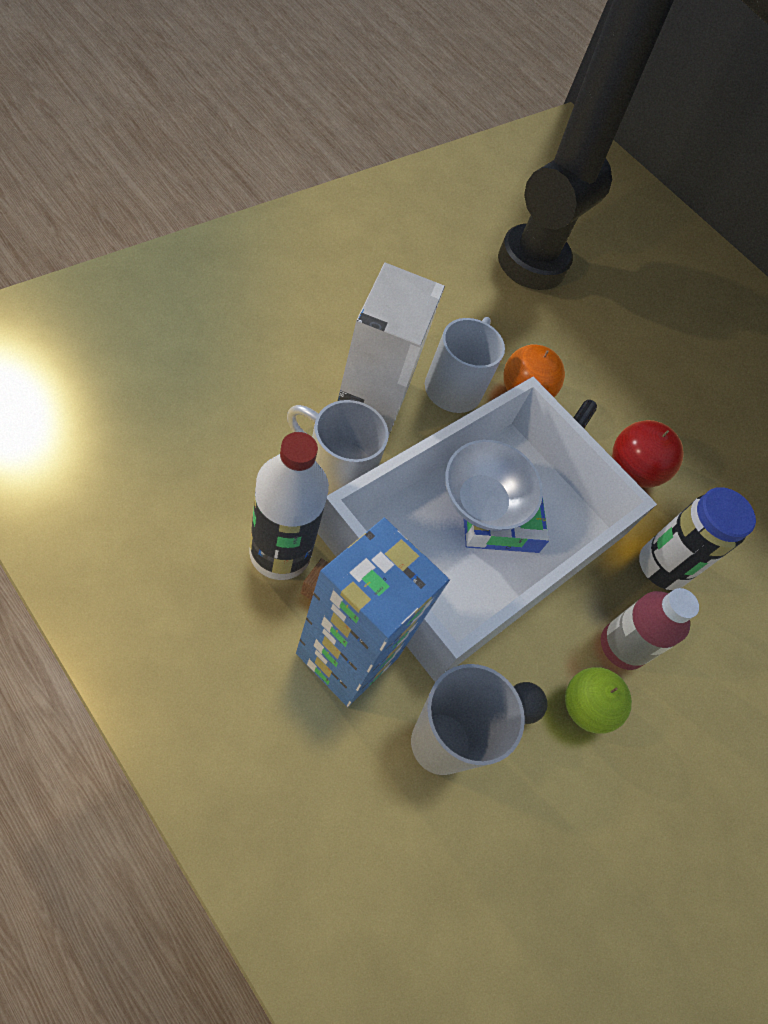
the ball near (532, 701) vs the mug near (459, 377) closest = the ball
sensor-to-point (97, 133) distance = 2.26 m
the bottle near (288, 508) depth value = 0.65 m
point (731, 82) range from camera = 1.09 m
